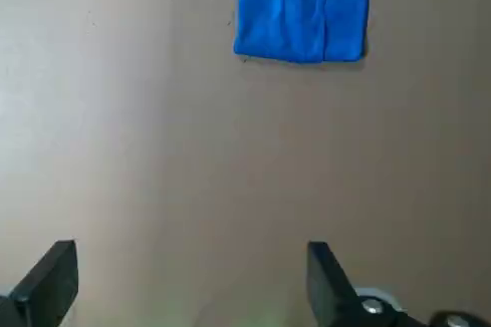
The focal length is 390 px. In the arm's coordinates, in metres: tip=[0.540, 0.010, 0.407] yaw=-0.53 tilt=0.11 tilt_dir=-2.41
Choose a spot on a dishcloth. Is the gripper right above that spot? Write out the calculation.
Dishcloth: at (304, 2)
Spot straight below the gripper: (221, 84)
Offset right in the image ≈ 0.110 m
Offset up in the image ≈ 0.109 m
Image right, in the arm's axes = (cos(yaw), sin(yaw)) = (cos(-0.53), sin(-0.53)) = (0.863, -0.506)
Image up, in the arm's axes = (-sin(yaw), cos(yaw)) = (0.506, 0.863)
Move = offset right × image right + offset up × image up = 0.110 × (0.863, -0.506) + 0.109 × (0.506, 0.863) = (0.150, 0.038) m
Goal = tip + move = (0.540, 0.010) + (0.150, 0.038) = (0.690, 0.048) m
Distance to move = √(0.150² + 0.038²) = 0.155 m
Lined up (within 0.02 m)? 0.155 ≥ 0.02, so no
